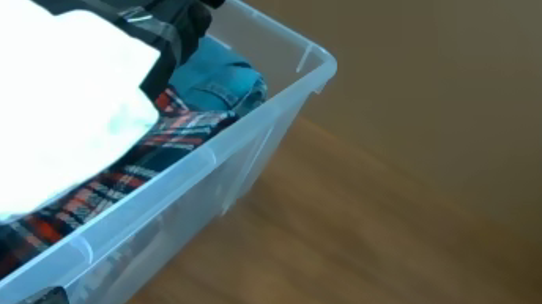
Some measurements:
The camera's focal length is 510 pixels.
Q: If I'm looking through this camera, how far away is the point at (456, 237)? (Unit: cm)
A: 54.8
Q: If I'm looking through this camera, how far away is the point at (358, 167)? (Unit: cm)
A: 59.1
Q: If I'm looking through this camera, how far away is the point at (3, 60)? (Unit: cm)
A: 24.1
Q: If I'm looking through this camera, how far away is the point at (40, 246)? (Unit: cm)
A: 23.0
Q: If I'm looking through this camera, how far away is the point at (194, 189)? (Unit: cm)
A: 29.0
